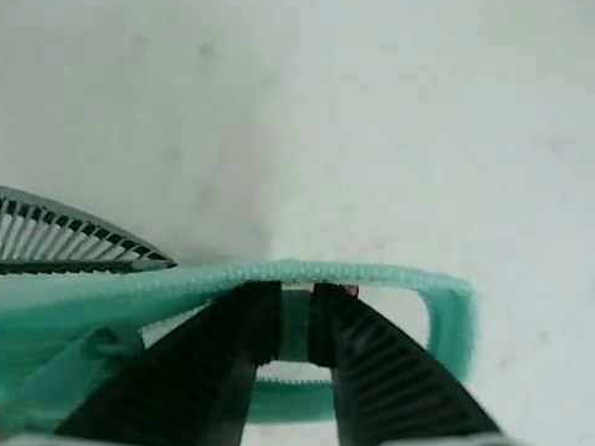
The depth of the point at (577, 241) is 365 millimeters.
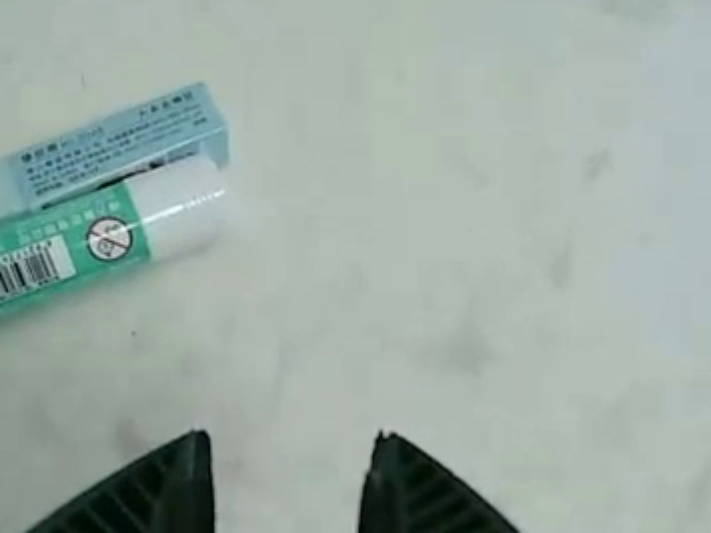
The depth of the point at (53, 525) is 106 millimeters.
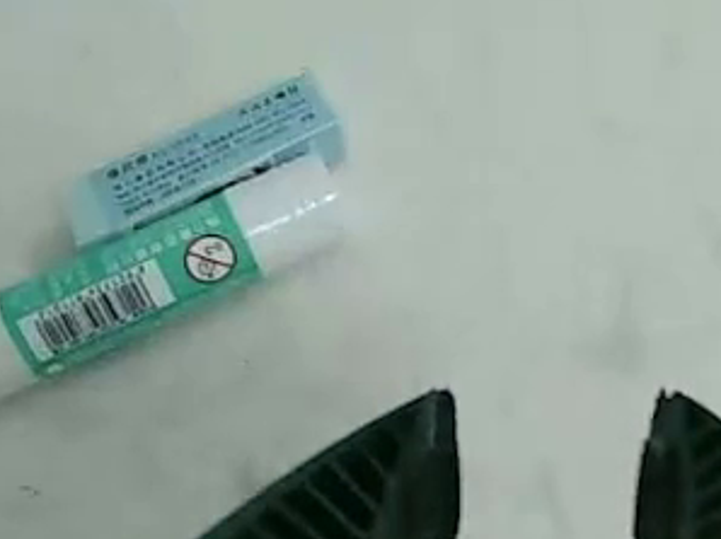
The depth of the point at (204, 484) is 234 millimeters.
